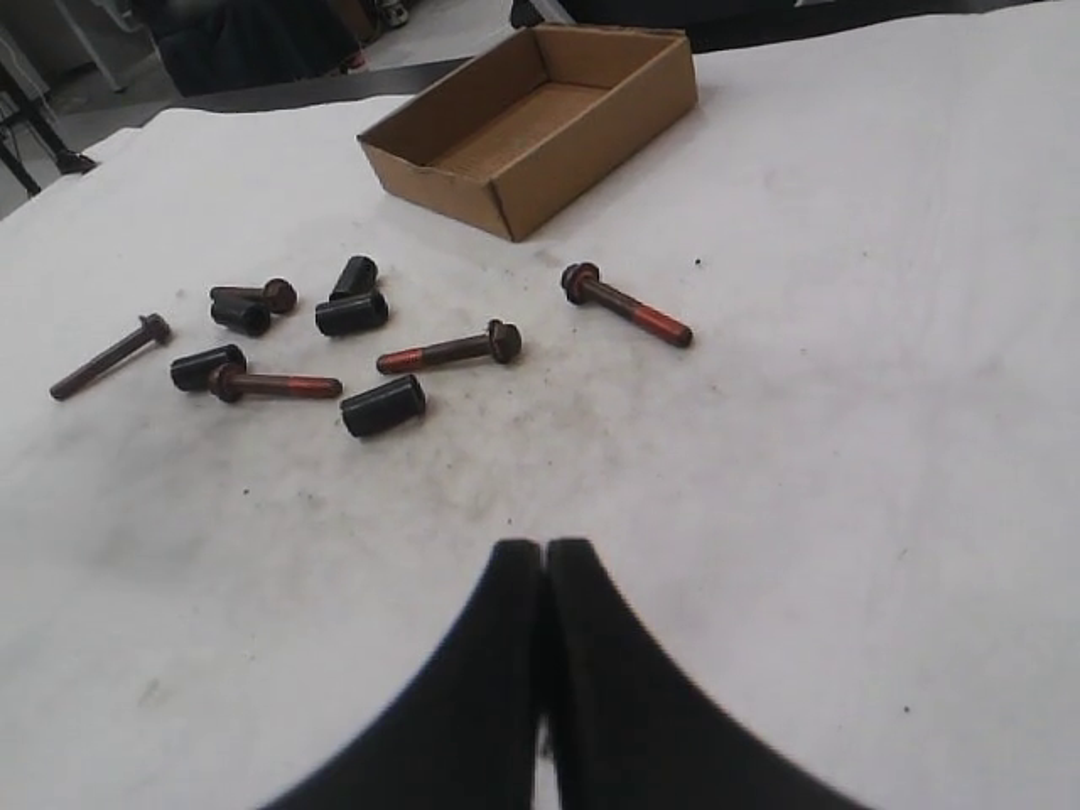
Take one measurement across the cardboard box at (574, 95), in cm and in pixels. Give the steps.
Physical span ≈ 17.8 cm
Endpoints: (418, 203), (666, 32)
Span in the image = sqrt((666 - 418)^2 + (203 - 32)^2) = 301 px
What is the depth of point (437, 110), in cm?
55.3
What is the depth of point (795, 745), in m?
0.221
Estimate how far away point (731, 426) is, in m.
0.307
